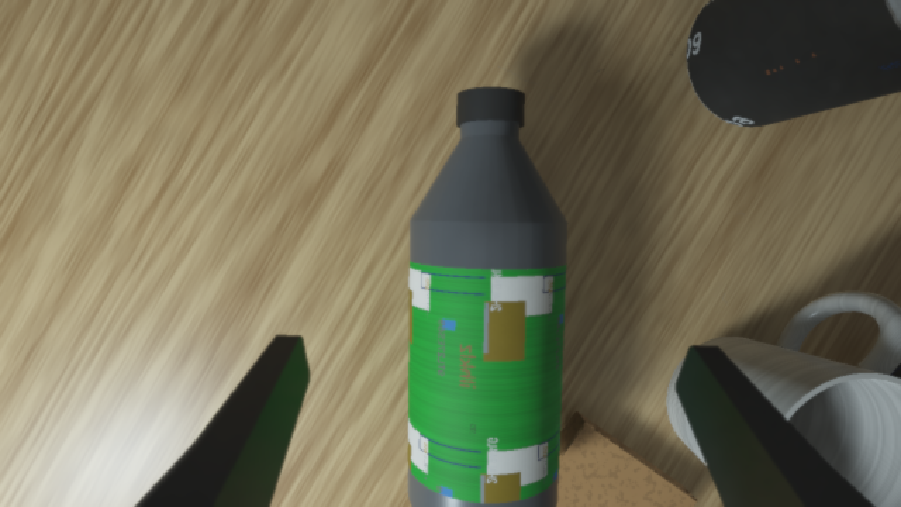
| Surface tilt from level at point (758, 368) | 86° |
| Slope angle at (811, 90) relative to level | 90° |
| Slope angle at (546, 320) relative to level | 36° |
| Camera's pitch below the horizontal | 83° |
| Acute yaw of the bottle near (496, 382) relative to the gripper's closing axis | 90° |
